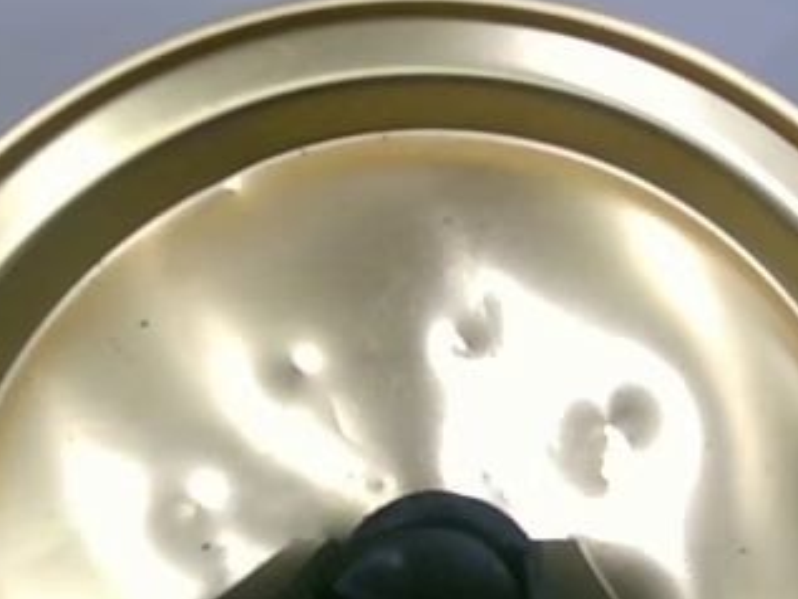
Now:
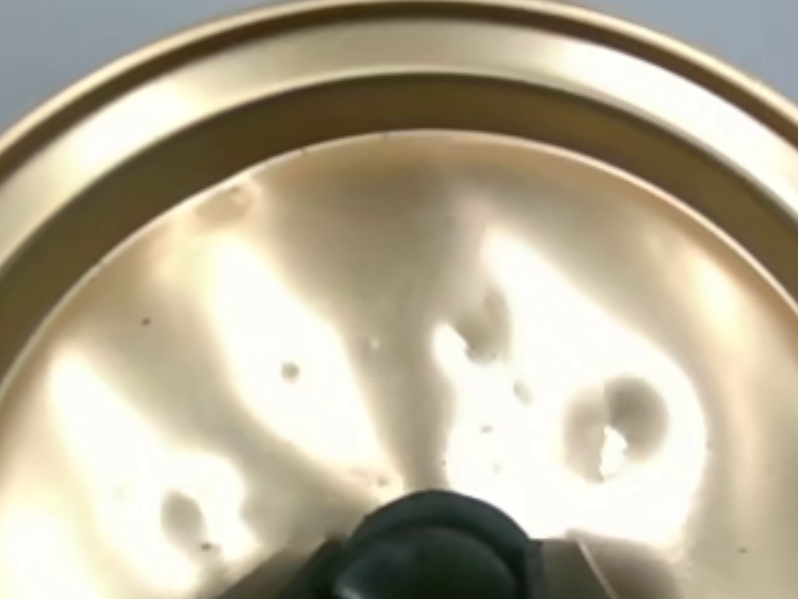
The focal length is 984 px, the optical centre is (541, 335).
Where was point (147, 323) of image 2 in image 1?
moved
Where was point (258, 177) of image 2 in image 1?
moved
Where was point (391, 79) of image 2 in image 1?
moved
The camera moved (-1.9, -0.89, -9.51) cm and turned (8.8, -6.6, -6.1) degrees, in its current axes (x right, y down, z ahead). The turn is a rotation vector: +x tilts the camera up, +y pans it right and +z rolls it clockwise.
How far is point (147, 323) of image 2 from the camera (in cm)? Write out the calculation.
In image 1: it moved, so can't triangulate
Depth by eye ≈ 14.3 cm
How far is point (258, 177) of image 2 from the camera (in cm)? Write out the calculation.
In image 1: it moved, so can't triangulate
Depth by eye ≈ 14.7 cm
